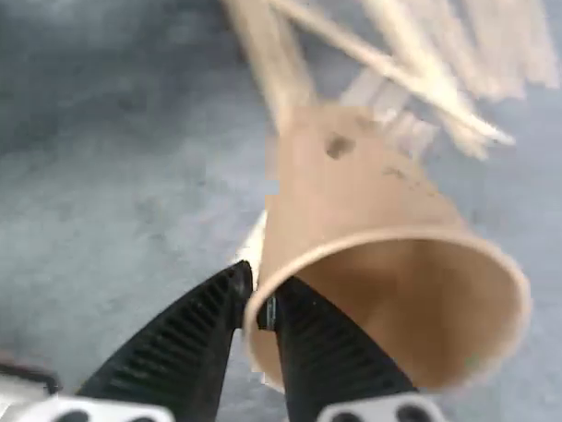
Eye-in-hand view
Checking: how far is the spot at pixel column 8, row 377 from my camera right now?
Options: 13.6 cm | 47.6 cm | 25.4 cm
25.4 cm
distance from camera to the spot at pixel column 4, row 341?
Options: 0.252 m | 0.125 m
0.252 m
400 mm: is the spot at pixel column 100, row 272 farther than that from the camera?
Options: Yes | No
No
